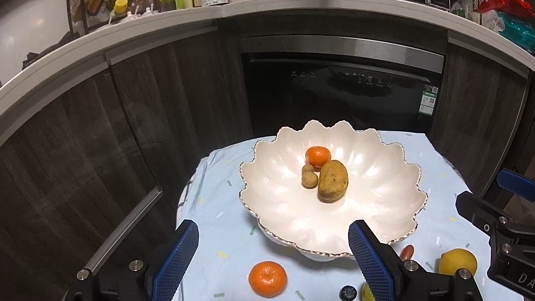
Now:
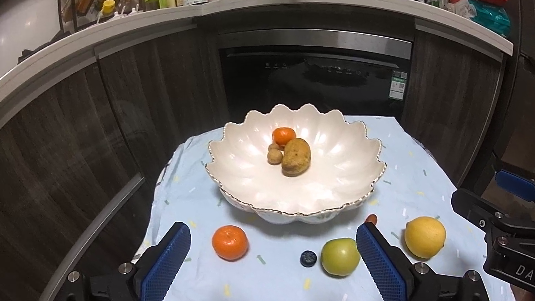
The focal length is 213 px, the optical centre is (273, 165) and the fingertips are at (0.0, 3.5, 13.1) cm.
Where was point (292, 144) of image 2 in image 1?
[329, 168]
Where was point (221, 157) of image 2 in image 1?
[253, 182]
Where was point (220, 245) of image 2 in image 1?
[258, 283]
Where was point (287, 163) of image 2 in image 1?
[325, 190]
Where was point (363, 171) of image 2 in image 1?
[402, 198]
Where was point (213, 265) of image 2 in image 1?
out of view
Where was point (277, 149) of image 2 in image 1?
[312, 172]
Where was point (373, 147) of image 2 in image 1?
[412, 173]
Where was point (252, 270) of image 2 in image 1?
out of view
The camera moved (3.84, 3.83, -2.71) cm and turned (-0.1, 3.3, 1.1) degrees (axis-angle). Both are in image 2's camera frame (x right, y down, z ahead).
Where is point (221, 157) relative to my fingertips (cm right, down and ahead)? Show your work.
Match in image 1: (253, 182)
Lens distortion: small
With the camera's turn undone = (253, 182) rotated by (0.1, -3.3, -1.1) degrees = (241, 182)
Disparity in y = 182 - 157 = 25 px
Pixels from centre = 182 - 165 = 17 px
Depth = (focal length × move down - pixels from centre × move ahead) / disparity = (213 × 3.83 - 17 × (-2.71)) / 25 = (815.79 - (-46.07)) / 25 = 861.86 / 25 = 34.5 cm
Right of the camera = (x - centre x) × depth / focal length = (221 - 273) × 34.5 / 213 = -8.4 cm
Down from the camera = (y - centre y) × depth / focal length = (157 - 165) × 34.5 / 213 = -1.3 cm
From the fingertips = (right, down, depth) - fingertips = (-8.4, -1.3, 34.5) - (0.0, 3.5, 13.1) = (-8.4, -4.8, 21.4) cm
Between the fingers? no
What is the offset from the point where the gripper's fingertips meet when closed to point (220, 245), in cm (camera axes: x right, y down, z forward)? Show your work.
Match in image 1: (258, 283)
Lens distortion: too large to triangulate
Estimated depth ≈ 24.0 cm
Right of the camera ≈ -6.4 cm
Down from the camera ≈ 9.7 cm
From the fingertips = (right, down, depth) - fingertips = (-6.4, 9.7, 24.0) - (0.0, 3.5, 13.1) = (-6.4, 6.2, 10.9) cm
Between the fingers? no
